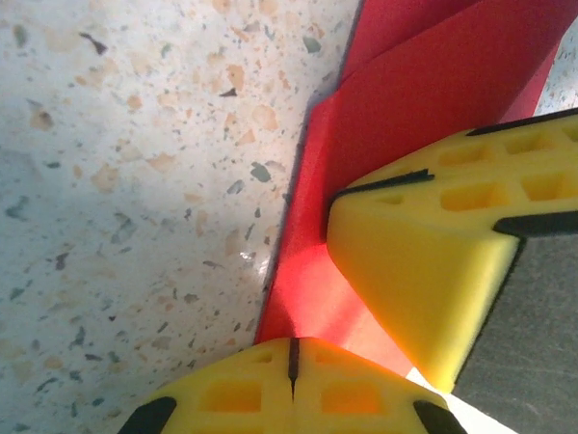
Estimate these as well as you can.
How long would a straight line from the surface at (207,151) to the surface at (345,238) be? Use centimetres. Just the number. 3.4
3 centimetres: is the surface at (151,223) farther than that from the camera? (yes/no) Yes.
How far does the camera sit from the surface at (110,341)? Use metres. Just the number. 0.065
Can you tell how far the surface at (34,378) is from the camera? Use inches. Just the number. 2.4
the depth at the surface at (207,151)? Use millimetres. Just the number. 66
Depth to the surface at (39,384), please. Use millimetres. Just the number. 61
